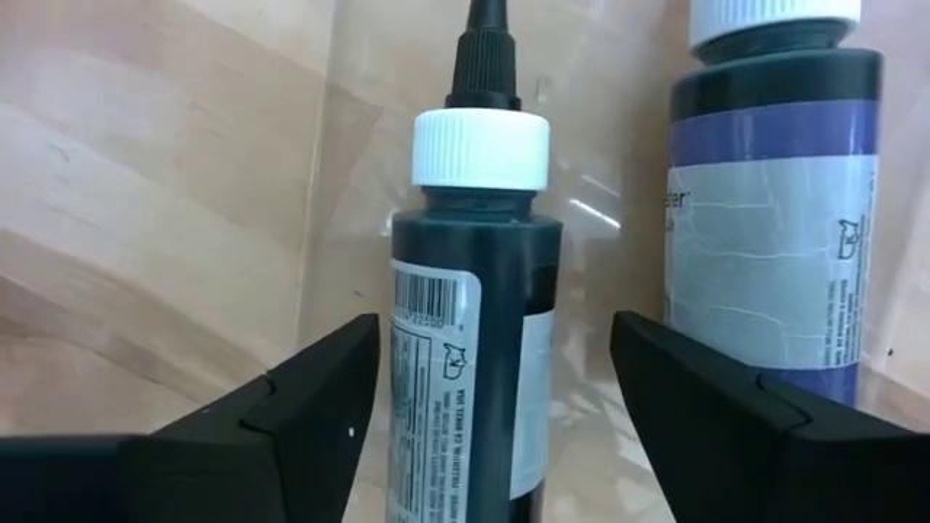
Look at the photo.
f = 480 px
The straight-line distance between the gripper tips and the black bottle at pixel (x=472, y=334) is 0.027 metres.
